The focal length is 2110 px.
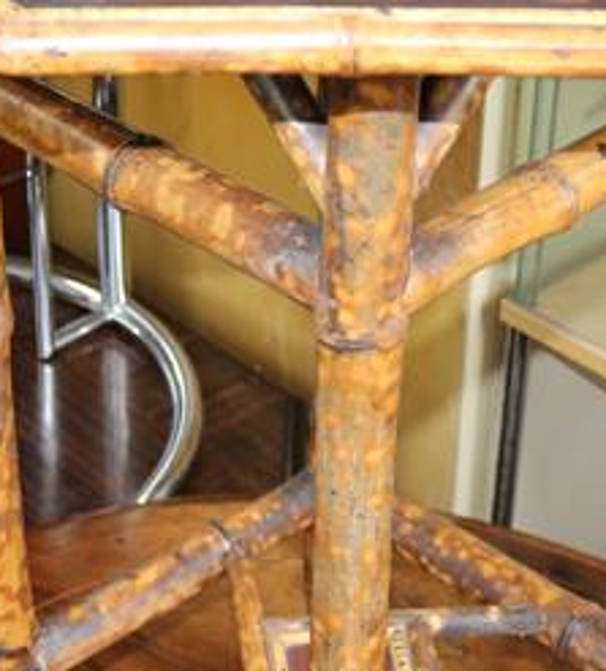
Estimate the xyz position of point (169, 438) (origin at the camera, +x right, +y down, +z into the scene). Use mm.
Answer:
(-127, 98, 2010)

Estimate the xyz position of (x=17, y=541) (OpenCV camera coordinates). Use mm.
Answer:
(-160, 116, 1185)

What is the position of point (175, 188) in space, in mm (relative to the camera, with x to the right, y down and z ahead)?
(-56, -65, 933)

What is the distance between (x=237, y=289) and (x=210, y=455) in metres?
0.22

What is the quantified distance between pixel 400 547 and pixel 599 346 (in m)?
0.63

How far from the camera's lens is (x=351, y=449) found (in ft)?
2.87

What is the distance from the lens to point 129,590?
4.05 feet

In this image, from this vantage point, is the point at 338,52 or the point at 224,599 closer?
the point at 338,52

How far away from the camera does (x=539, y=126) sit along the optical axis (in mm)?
1894

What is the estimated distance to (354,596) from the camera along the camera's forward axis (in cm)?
91

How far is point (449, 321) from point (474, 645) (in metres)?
0.67

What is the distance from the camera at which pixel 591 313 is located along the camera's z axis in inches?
76.4

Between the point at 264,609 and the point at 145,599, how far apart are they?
0.69ft

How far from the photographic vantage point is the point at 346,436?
87 centimetres

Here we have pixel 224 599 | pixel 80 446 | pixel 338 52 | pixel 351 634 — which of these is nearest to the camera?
pixel 338 52

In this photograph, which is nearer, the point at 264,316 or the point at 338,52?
the point at 338,52

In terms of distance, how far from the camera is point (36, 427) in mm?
2039

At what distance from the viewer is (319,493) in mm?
896

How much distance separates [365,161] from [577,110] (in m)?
1.12

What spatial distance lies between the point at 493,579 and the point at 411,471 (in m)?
0.90

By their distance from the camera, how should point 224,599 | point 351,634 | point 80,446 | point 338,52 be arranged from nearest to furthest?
point 338,52 < point 351,634 < point 224,599 < point 80,446

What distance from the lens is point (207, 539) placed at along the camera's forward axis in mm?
1263

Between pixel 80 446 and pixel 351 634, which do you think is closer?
pixel 351 634
